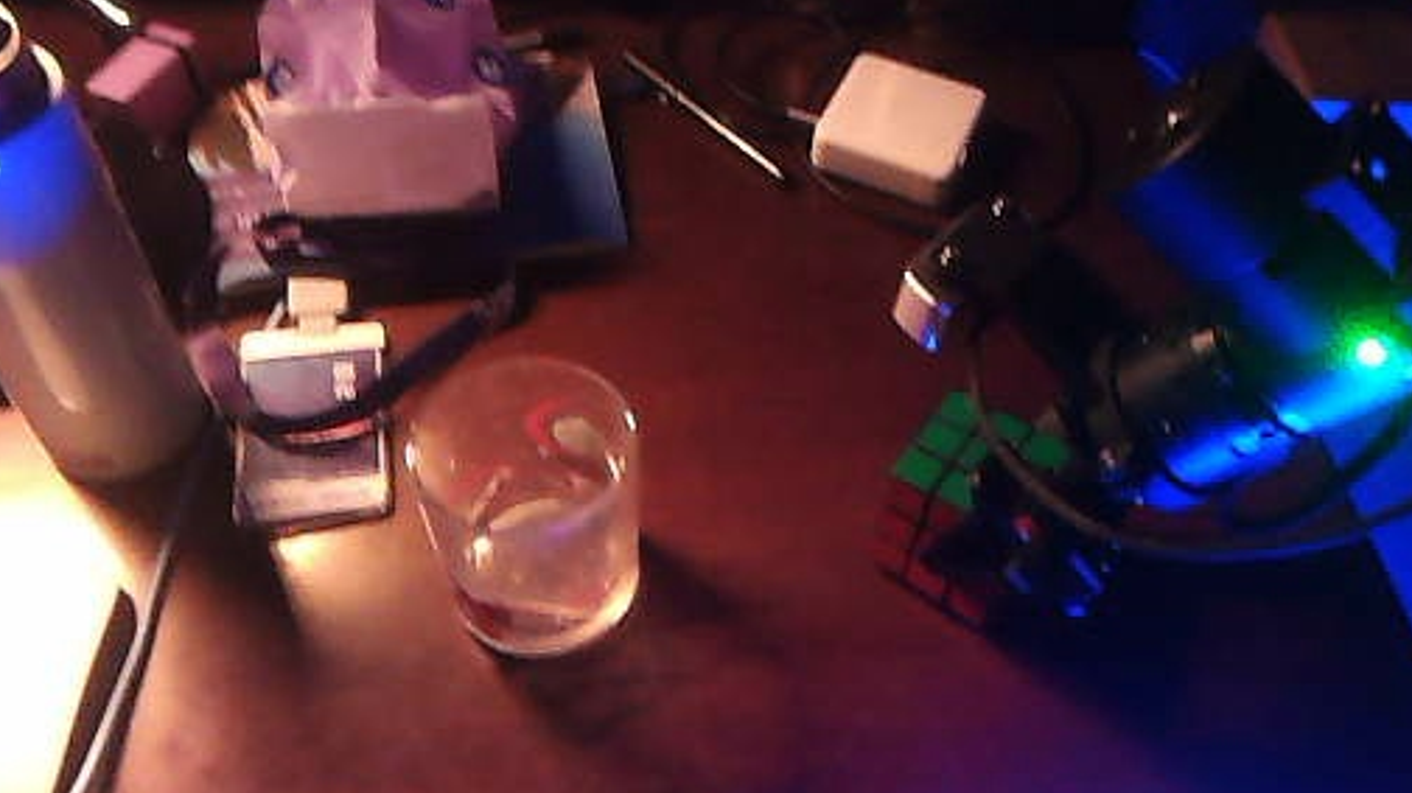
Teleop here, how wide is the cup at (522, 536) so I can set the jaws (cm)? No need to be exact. 8 cm
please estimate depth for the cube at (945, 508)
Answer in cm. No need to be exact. 48 cm
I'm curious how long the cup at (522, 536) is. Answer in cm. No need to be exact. 12 cm
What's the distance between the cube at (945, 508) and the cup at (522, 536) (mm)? 156 mm
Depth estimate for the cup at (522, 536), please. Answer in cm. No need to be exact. 44 cm
